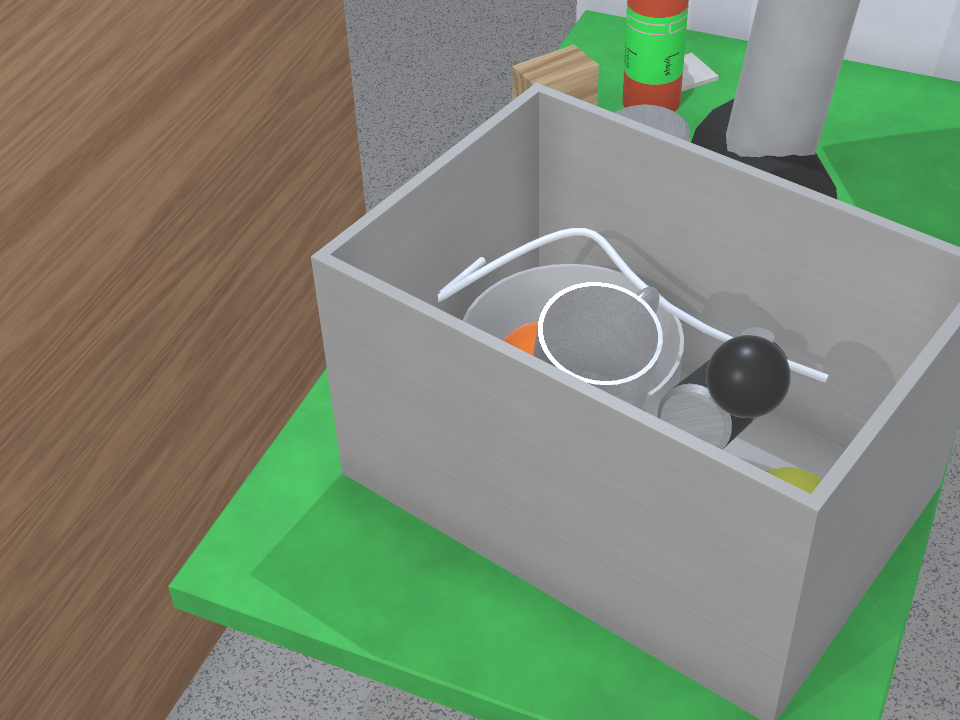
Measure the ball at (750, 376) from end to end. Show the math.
Physical size ≈ 5.3 cm
Opposite edges: (706, 376), (790, 376)
Apparent size = 790 - 706 = 84 px
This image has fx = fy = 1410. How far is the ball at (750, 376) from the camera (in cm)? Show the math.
Distance = focal length × physical size / apparent size = 1410 × 5.3 / 84 = 89.0 cm
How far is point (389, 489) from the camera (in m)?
1.075
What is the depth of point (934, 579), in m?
1.946
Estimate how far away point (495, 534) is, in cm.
101.5
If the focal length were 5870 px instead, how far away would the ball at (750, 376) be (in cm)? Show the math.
Distance = focal length × physical size / apparent size = 5870 × 5.3 / 84 = 370.4 cm
